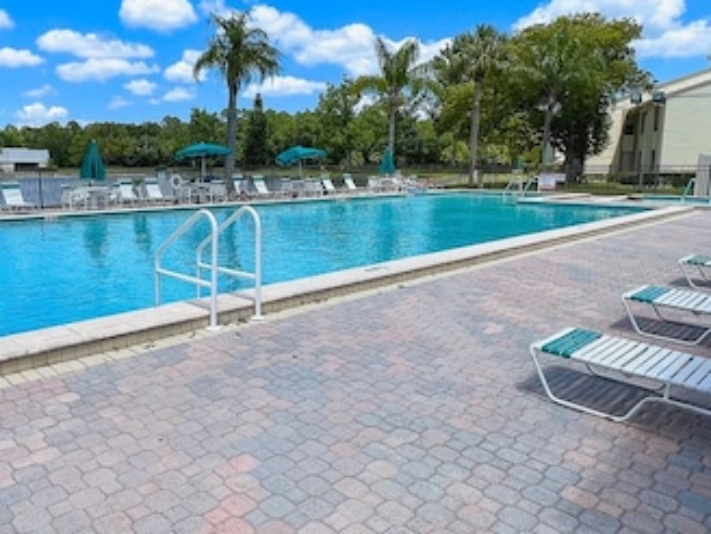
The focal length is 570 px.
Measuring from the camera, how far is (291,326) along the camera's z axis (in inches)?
215

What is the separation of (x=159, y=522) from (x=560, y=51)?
3299 centimetres

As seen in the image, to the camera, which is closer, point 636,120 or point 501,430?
point 501,430

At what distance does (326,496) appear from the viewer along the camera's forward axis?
9.12 feet

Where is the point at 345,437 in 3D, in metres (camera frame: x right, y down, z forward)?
(-0.10, 0.98, 3.38)

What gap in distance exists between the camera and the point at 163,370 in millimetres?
4174

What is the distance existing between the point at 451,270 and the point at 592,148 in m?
34.9

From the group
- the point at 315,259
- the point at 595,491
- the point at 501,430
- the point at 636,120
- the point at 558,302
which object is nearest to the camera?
the point at 595,491

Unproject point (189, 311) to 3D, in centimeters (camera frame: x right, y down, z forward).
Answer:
(-163, 41, 523)

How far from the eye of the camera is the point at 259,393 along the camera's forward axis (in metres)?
3.89

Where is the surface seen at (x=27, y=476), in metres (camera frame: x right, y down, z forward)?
(-1.68, 1.06, 2.65)

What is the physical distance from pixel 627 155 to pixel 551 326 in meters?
39.4

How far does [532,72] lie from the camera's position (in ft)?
103

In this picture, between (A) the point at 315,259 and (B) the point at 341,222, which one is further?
(B) the point at 341,222

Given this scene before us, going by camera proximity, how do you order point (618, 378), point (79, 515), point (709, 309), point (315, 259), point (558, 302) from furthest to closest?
point (315, 259), point (558, 302), point (709, 309), point (618, 378), point (79, 515)

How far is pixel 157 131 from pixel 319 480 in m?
71.5

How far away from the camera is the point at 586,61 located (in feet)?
103

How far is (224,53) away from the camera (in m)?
22.0

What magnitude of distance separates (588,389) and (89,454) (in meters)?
3.38

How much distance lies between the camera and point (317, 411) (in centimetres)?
369

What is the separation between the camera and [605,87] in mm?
38008

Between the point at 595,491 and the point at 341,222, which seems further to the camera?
the point at 341,222

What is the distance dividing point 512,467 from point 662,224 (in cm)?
1522
